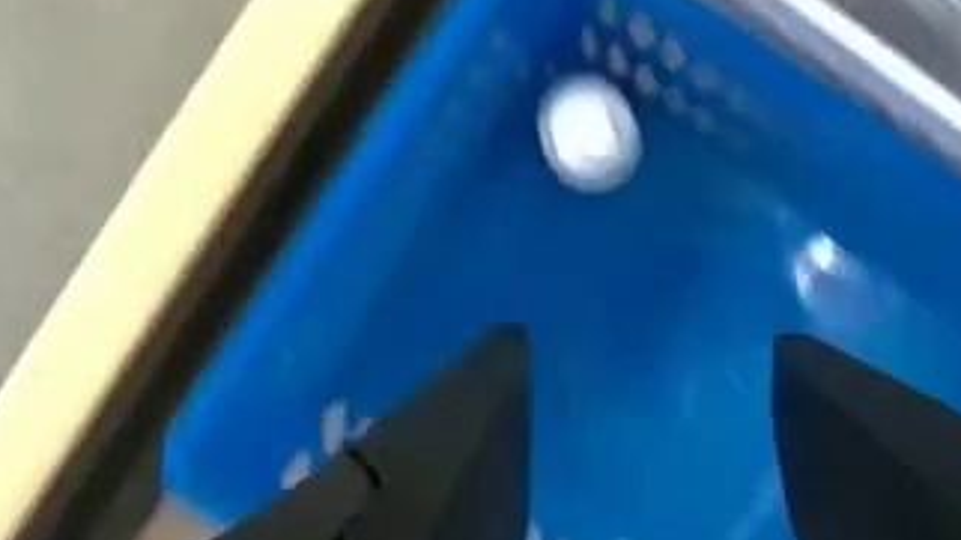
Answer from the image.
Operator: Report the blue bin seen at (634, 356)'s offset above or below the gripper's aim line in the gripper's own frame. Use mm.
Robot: Shift 47 millimetres down.
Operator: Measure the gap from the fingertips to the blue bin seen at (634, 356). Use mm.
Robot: Estimated at 100 millimetres.
